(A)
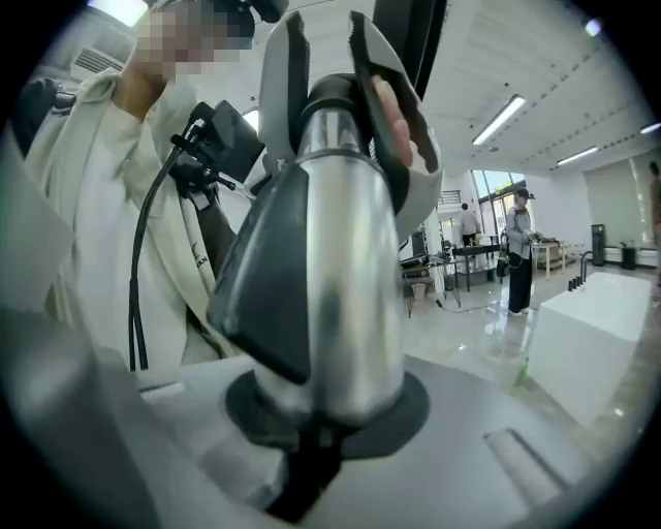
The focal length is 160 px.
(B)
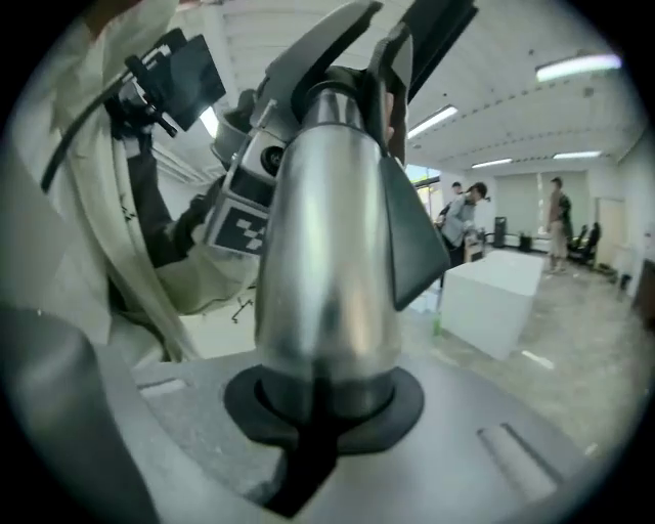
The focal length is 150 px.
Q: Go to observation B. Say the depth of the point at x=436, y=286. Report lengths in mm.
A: 2096
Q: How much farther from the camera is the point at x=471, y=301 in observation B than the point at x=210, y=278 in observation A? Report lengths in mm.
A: 690
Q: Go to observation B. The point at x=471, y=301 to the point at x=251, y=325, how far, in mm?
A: 2184
